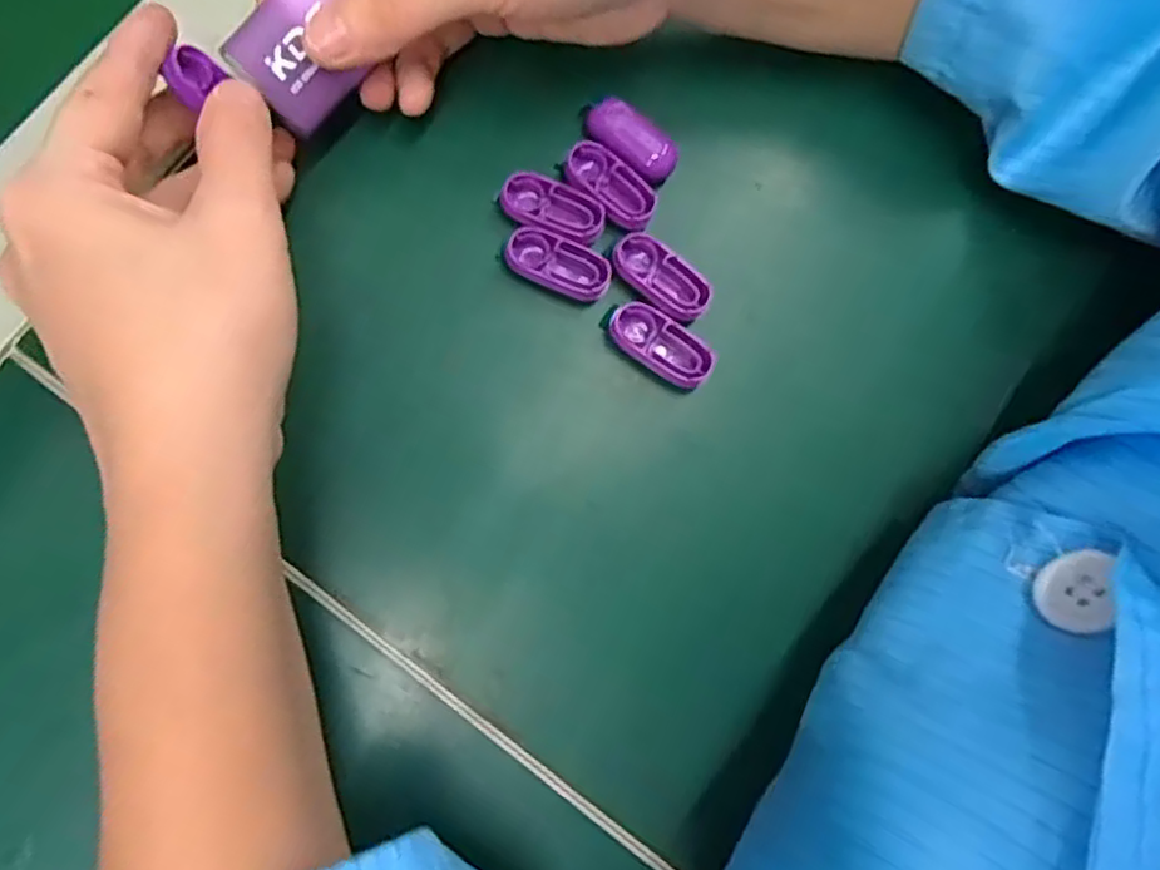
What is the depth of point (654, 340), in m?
0.244
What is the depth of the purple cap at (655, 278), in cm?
25.1
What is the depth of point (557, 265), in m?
0.248
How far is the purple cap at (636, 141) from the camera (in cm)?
25.9
